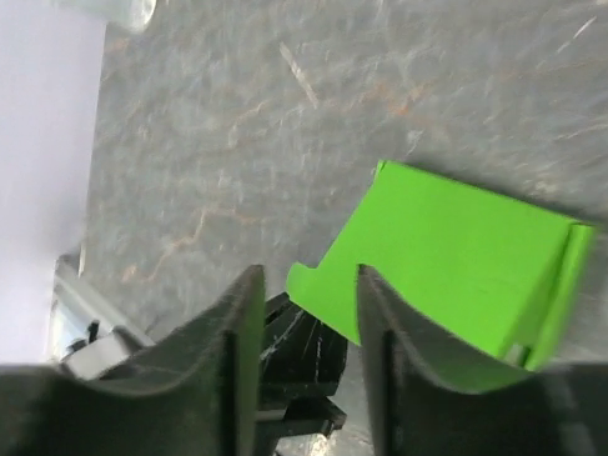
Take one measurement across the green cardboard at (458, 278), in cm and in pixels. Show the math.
True span ≈ 13.2 cm
Opposite edges: (336, 240), (568, 313)
Span in the image = sqrt((568 - 336)^2 + (313 - 240)^2) = 243 px
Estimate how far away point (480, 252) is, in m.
0.243
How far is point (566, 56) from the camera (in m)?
0.258
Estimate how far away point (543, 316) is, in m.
0.232
